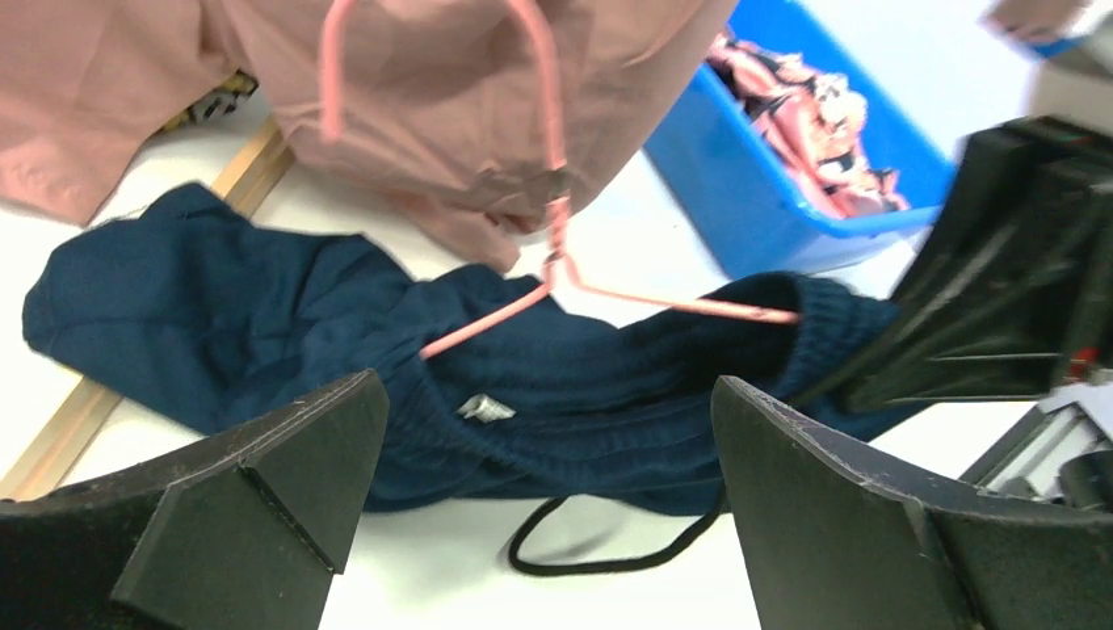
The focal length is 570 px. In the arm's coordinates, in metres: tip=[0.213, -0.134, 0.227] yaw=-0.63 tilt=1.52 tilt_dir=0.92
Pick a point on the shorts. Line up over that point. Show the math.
Shorts: pixel (578, 453)
Where the gripper would land: (410, 568)
Error right in the picture ≈ 0.046 m
Error up in the picture ≈ 0.022 m
Picture right, in the arm's axes = (cos(yaw), sin(yaw)) = (cos(-0.63), sin(-0.63)) = (0.808, -0.589)
Picture up, in the arm's axes = (-sin(yaw), cos(yaw)) = (0.589, 0.808)
Move = error right × picture right + error up × picture up = 0.046 × (0.808, -0.589) + 0.022 × (0.589, 0.808) = (0.050, -0.009) m
New position = tip + move = (0.213, -0.134) + (0.050, -0.009) = (0.263, -0.143) m
Distance to move = √(0.050² + (-0.009)²) = 0.051 m
Already lined up (within 0.02 m)? 0.051 ≥ 0.02, so no
